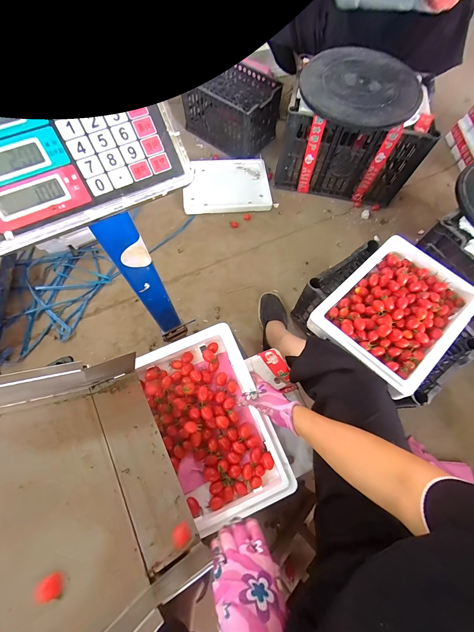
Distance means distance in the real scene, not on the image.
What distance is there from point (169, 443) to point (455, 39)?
1.319m

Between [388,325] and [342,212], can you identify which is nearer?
[388,325]

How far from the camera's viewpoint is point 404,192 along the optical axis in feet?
3.644

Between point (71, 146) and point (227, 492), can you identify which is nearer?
point (71, 146)

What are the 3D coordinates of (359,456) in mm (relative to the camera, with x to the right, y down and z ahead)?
(175, 202, 377)

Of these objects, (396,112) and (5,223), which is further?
(396,112)

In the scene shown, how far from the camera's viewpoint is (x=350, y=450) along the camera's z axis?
386 millimetres

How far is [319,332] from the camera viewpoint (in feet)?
2.071

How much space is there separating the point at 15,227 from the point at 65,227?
0.043m

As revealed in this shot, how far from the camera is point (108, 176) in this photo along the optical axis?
0.927 ft

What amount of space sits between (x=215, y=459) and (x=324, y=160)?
3.289ft

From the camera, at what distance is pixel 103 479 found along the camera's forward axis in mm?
406

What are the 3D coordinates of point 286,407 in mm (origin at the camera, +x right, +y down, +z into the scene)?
(86, 160, 460)

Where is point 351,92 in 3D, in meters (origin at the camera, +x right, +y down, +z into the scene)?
(0.347, -0.680, 0.797)

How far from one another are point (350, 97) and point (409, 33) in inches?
14.86

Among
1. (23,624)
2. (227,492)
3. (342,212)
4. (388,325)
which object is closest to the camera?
(23,624)

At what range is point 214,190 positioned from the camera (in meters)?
1.047

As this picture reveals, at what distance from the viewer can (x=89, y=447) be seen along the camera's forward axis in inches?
16.45

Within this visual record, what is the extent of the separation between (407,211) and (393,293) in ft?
2.121

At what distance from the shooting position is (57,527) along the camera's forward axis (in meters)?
0.367

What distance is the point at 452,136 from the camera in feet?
3.638

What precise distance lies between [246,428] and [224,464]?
7.7cm

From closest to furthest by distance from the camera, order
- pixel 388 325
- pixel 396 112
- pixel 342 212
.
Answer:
pixel 388 325, pixel 396 112, pixel 342 212
